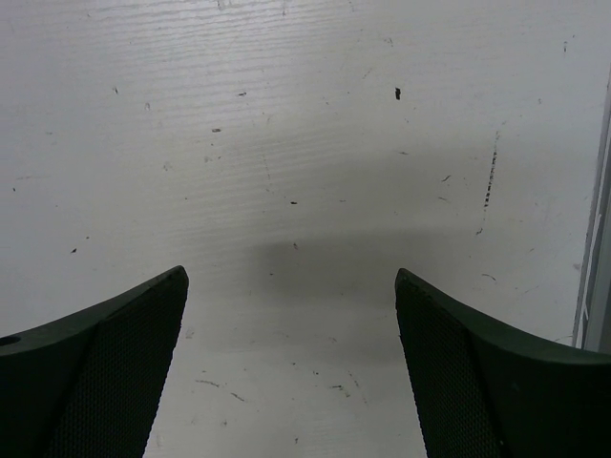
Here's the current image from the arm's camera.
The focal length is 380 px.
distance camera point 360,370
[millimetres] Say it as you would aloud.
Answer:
two hundred thirty-nine millimetres
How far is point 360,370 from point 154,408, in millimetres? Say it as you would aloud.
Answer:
one hundred fifty millimetres
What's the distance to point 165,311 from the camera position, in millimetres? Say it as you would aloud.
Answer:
one hundred twenty-seven millimetres
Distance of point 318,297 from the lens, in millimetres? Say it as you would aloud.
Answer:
two hundred twenty millimetres
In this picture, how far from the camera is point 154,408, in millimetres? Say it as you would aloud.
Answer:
one hundred nineteen millimetres
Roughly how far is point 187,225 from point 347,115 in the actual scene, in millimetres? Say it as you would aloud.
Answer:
one hundred three millimetres
